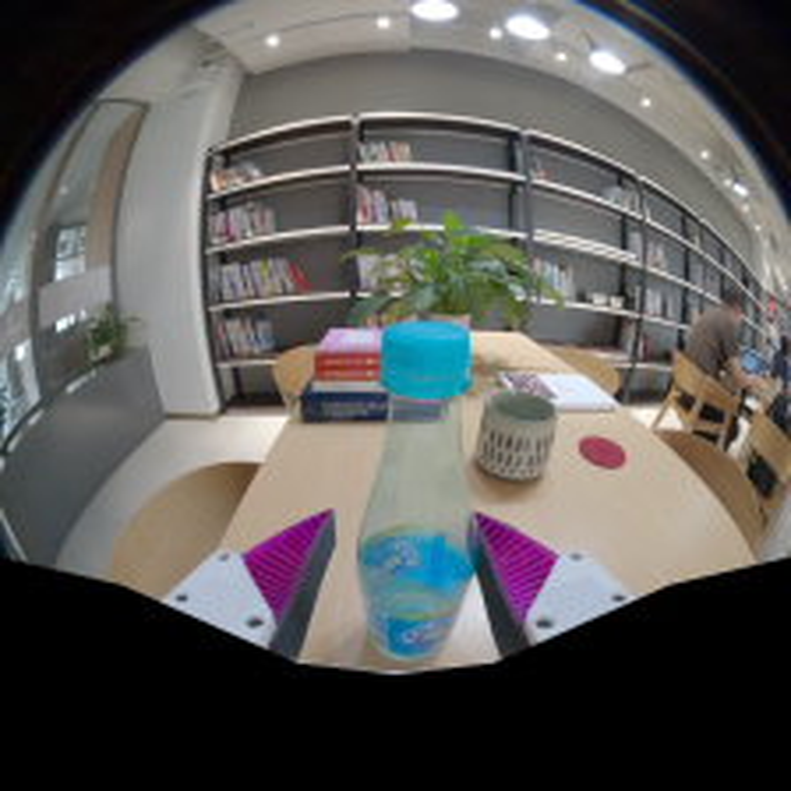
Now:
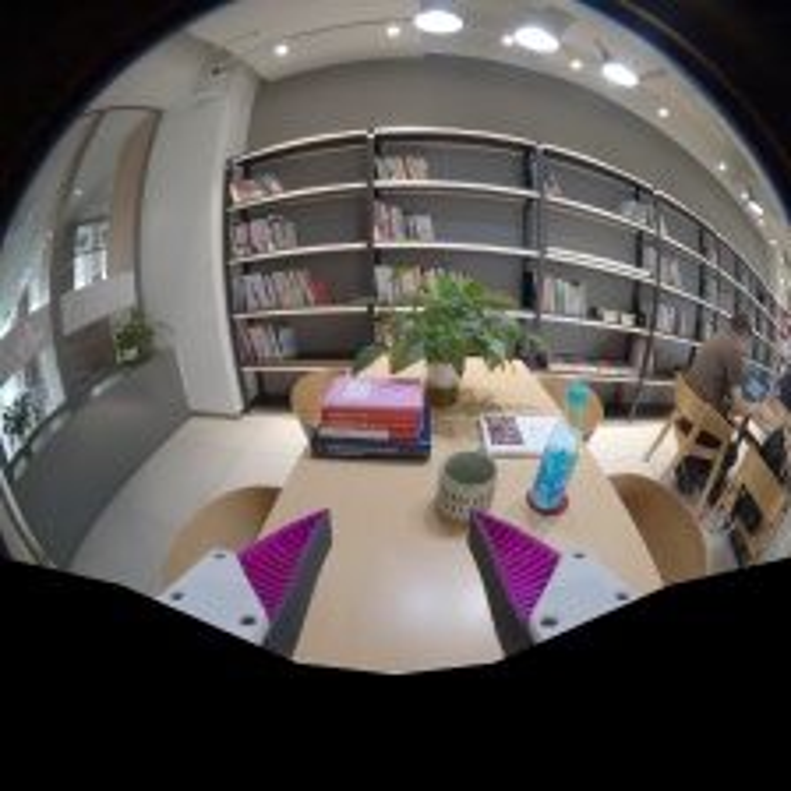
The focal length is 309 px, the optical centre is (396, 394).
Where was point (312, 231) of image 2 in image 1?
[292, 218]
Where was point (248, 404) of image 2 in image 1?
[225, 403]
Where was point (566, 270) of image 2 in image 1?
[553, 254]
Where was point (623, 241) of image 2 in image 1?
[608, 227]
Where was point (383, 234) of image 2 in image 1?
[365, 217]
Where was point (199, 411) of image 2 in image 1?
[174, 413]
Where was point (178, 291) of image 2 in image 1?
[153, 284]
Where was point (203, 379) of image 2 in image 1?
[177, 378]
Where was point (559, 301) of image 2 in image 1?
[548, 284]
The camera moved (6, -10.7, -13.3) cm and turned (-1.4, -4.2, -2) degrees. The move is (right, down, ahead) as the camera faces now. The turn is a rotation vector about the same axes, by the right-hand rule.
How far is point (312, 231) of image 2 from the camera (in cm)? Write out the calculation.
In image 1: (292, 218)
Lens distortion: too large to triangulate
Estimated depth ≈ 197.2 cm
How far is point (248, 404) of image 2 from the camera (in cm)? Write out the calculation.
In image 1: (225, 403)
Lens distortion: too large to triangulate
Estimated depth ≈ 240.8 cm
